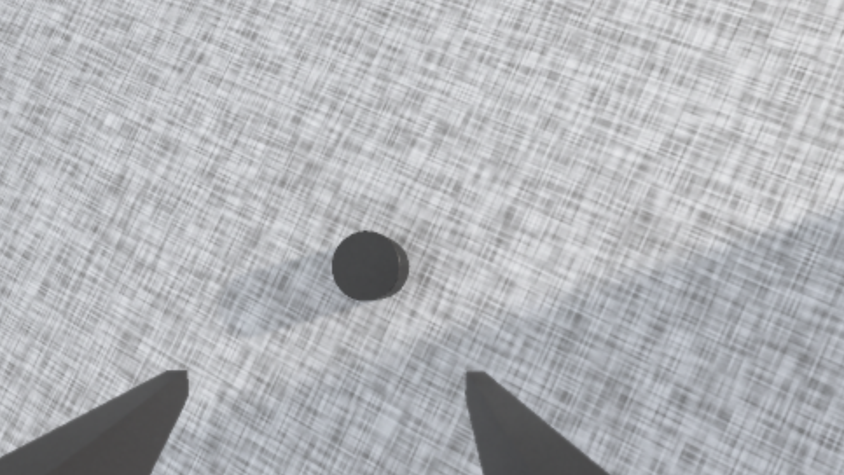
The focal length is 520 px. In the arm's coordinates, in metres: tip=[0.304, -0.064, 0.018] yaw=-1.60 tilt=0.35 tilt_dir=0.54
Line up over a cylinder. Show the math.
Cylinder: at (369, 266)
Spot straight below the gripper: (401, 332)
Error right in the image ≈ -0.009 m
Error up in the image ≈ 0.029 m
Image right, in the arm's axes = (cos(yaw), sin(yaw)) = (cos(-1.60), sin(-1.60)) = (-0.029, -1.000)
Image up, in the arm's axes = (-sin(yaw), cos(yaw)) = (1.000, -0.029)
Move = error right × image right + error up × image up = -0.009 × (-0.029, -1.000) + 0.029 × (1.000, -0.029) = (0.029, 0.008) m
Goal = tip + move = (0.304, -0.064) + (0.029, 0.008) = (0.333, -0.056) m
Length of the move = √(0.029² + 0.008²) = 0.030 m
Already lined up (within 0.02 m)? 0.030 ≥ 0.02, so no
